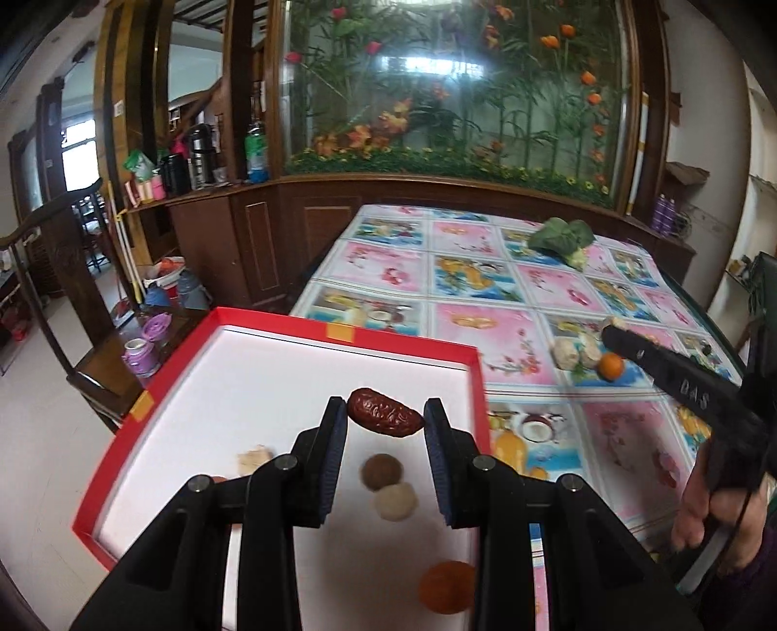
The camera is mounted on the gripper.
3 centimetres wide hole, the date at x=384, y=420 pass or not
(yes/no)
yes
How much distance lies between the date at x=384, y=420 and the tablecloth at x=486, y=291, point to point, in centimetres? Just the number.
32.0
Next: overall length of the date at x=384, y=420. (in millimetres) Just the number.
30
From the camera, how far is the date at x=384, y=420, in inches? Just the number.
4.4
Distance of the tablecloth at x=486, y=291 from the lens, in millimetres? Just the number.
389
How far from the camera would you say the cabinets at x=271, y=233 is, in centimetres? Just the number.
137.3
